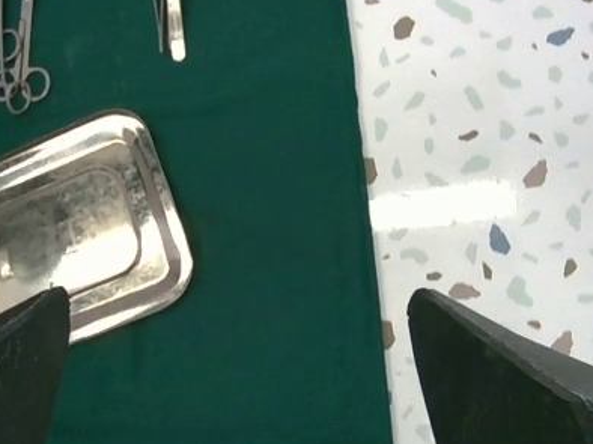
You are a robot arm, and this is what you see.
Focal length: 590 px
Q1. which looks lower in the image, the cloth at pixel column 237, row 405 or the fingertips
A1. the cloth at pixel column 237, row 405

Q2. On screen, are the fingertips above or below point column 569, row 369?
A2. above

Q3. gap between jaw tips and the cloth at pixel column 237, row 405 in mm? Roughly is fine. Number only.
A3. 299

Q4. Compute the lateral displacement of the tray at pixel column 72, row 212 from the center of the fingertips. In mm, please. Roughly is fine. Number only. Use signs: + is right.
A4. -135

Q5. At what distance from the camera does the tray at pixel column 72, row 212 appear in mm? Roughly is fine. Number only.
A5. 472

